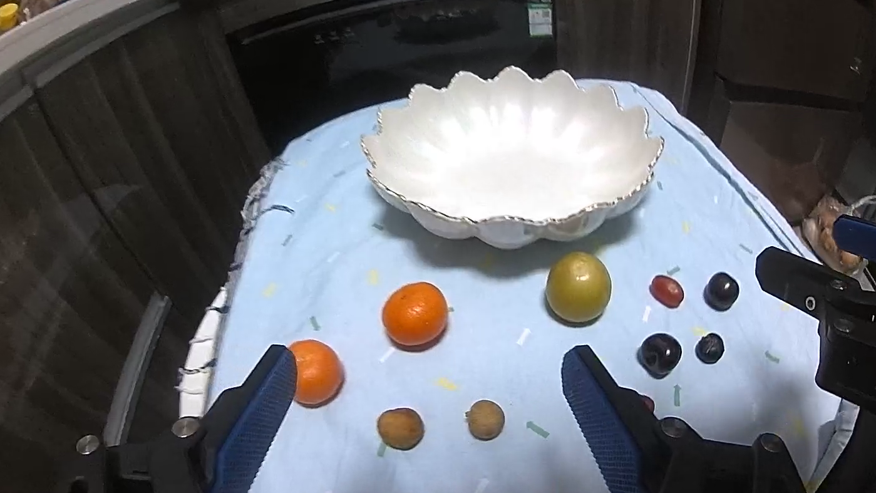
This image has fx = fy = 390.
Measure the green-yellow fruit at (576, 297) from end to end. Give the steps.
Actual size ~ 4.9 cm
Endpoints: (570, 324), (587, 253)
Size in the image = sqrt((587 - 570)**2 + (324 - 253)**2) = 73 px
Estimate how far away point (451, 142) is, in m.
0.43
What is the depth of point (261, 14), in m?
0.52
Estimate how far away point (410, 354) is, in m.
0.26
